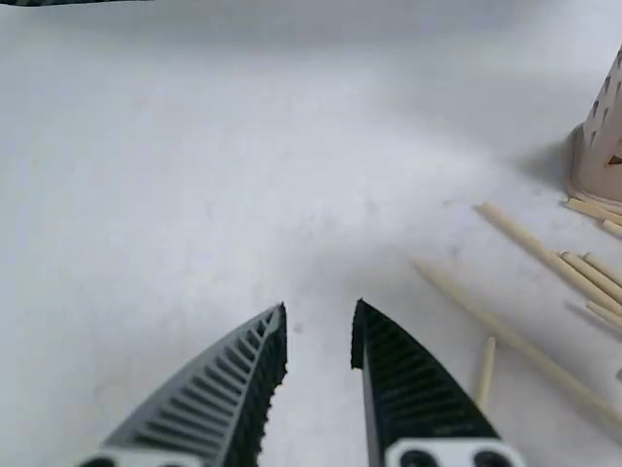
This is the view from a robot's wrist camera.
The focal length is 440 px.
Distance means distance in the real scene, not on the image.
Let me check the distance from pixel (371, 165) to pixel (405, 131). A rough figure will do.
37 millimeters.
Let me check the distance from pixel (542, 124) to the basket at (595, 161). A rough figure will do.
62 millimeters.
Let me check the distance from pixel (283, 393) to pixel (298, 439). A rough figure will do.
21 millimeters.
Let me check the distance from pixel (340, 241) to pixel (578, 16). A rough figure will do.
276 millimeters.
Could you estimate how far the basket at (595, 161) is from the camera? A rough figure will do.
227 millimeters.
